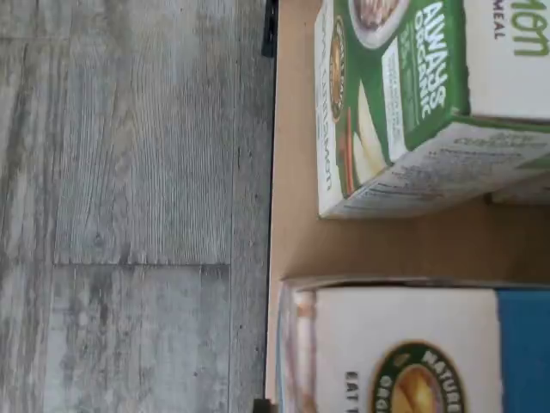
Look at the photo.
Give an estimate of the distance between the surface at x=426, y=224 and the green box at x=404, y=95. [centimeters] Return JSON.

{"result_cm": 18.3}

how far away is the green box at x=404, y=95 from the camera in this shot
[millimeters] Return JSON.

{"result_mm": 160}

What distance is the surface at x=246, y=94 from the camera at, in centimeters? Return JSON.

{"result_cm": 41.9}

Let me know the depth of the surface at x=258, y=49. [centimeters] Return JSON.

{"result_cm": 42.5}

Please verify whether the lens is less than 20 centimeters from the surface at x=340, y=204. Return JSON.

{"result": false}

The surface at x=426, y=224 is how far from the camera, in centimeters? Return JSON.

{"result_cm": 32.9}

